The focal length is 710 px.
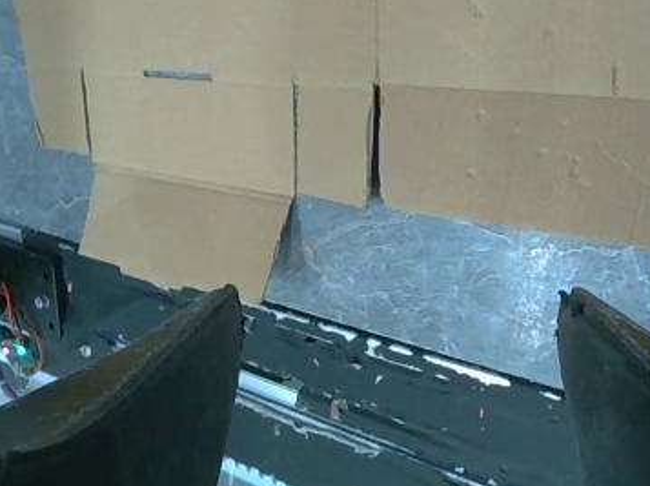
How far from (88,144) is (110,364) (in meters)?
0.423

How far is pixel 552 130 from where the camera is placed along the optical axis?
11.56 inches

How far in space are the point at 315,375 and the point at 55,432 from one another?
1.117 feet

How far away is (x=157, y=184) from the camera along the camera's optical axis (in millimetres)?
463

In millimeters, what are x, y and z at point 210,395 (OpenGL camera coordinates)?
(-20, -27, -128)

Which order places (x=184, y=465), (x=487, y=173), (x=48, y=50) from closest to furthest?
(x=184, y=465)
(x=487, y=173)
(x=48, y=50)

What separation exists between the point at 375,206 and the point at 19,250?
33.3cm

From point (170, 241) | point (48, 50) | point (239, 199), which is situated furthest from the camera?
point (48, 50)

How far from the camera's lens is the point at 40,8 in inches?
19.62

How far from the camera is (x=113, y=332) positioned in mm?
530

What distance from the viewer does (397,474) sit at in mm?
391

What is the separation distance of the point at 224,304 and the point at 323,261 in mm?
256

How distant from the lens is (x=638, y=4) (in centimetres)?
26.0

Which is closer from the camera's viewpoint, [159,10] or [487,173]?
[487,173]

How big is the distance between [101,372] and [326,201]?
0.929ft

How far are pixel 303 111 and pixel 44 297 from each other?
0.296 m

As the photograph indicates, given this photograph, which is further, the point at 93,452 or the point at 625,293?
the point at 625,293

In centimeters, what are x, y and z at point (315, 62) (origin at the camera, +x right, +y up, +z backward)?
(-0.4, 9.2, -36.4)

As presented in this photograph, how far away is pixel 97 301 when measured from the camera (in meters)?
0.534

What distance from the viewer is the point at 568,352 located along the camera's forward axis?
137 mm

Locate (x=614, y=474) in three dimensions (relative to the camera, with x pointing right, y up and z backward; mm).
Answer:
(45, -36, -108)

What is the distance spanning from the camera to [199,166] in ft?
1.426

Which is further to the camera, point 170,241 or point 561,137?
point 170,241
